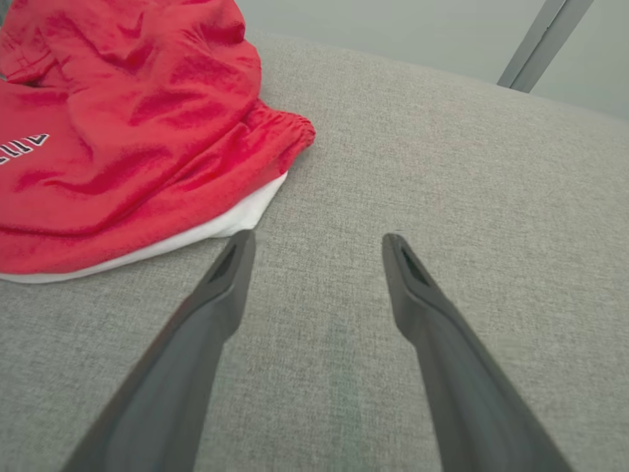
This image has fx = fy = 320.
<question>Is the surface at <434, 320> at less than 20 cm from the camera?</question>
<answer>yes</answer>
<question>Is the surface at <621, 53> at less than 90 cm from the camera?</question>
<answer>yes</answer>
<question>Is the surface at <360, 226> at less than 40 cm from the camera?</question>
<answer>yes</answer>
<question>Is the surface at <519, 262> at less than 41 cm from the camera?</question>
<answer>yes</answer>
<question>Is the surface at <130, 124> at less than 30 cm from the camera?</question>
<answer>yes</answer>
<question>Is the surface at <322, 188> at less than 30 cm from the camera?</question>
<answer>yes</answer>
